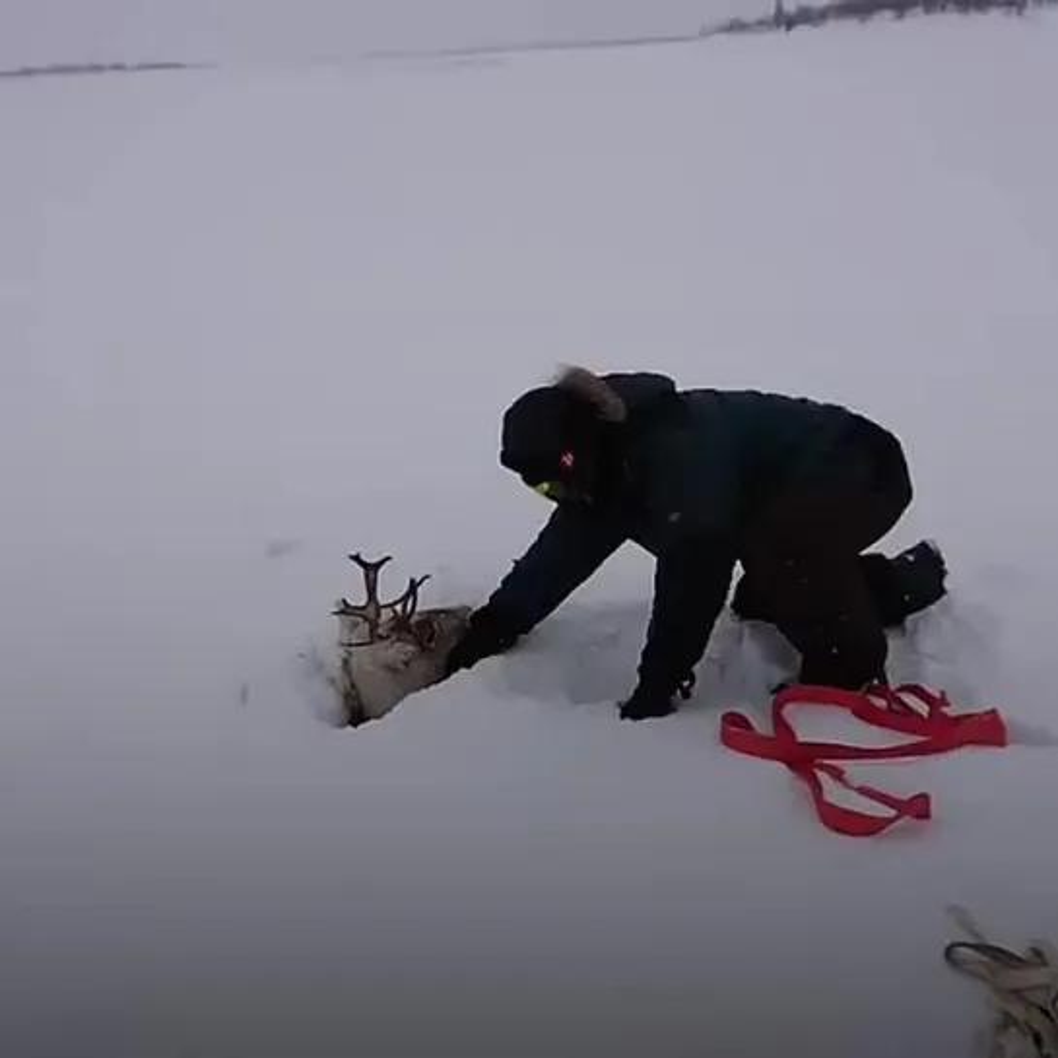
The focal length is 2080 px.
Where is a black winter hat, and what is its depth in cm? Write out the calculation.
Pixel: (558, 426)
Opposite edges: (505, 466), (608, 387)
Size in pixels = sqrt((608 - 505)**2 + (466 - 387)**2) = 130 px
Physical size ~ 31.0 cm
Depth = focal length * physical size / size in pixels = 2080 * 31.0 / 130 = 496.0 cm
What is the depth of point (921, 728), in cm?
501.1
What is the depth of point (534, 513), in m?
6.653
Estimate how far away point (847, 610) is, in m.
5.240
